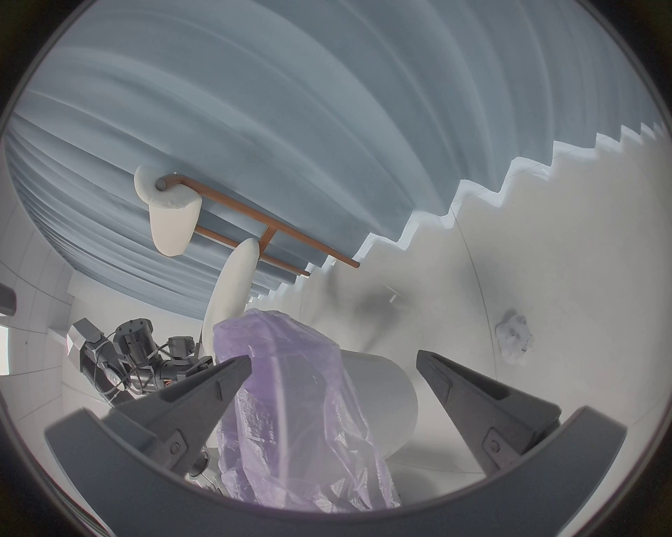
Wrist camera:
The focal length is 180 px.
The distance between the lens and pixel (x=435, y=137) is 367 millimeters.
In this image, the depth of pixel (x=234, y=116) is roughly 272 millimeters.
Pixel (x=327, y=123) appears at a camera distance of 358 millimeters.
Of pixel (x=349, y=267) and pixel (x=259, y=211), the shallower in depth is pixel (x=259, y=211).
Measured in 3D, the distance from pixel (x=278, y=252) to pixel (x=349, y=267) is 346 millimeters.
